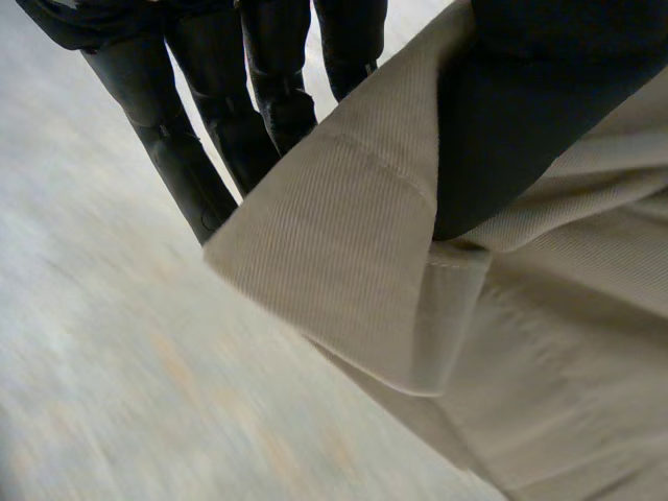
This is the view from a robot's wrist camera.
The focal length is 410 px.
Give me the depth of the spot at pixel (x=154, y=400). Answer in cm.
Close to 43.9 centimeters.

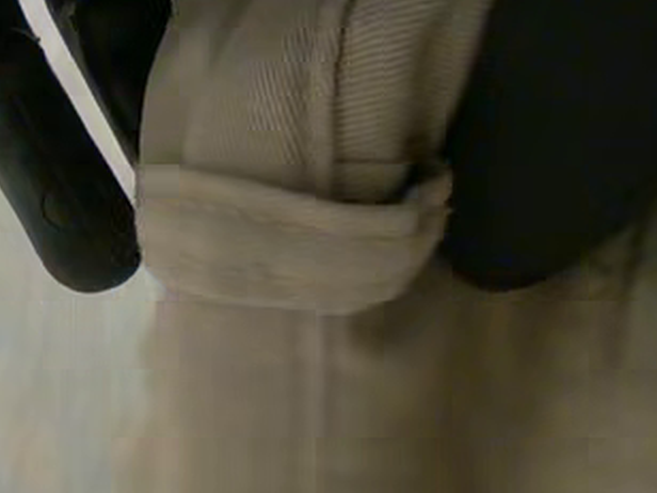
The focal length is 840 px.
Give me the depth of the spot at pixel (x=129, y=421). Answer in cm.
Close to 50.1 centimeters.

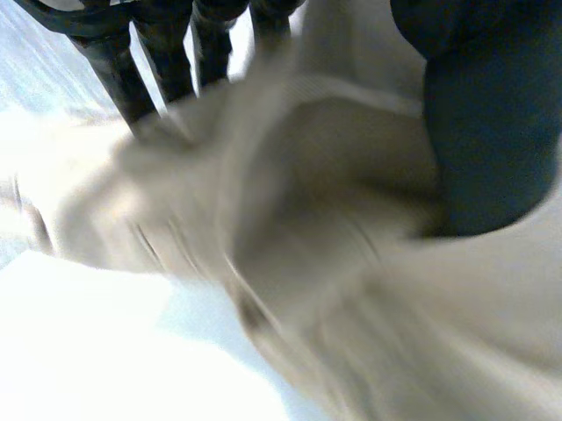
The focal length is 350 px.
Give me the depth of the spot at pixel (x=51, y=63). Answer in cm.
Close to 55.1 centimeters.

